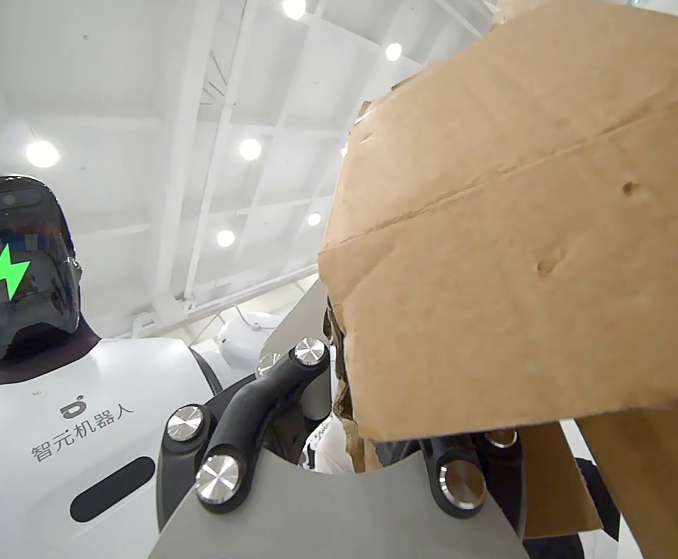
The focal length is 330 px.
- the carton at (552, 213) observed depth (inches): 2.1
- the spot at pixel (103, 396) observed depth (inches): 12.7
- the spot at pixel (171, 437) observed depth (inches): 3.1
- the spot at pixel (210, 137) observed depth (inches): 127.5
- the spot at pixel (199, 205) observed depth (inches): 143.3
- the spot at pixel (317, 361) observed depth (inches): 3.6
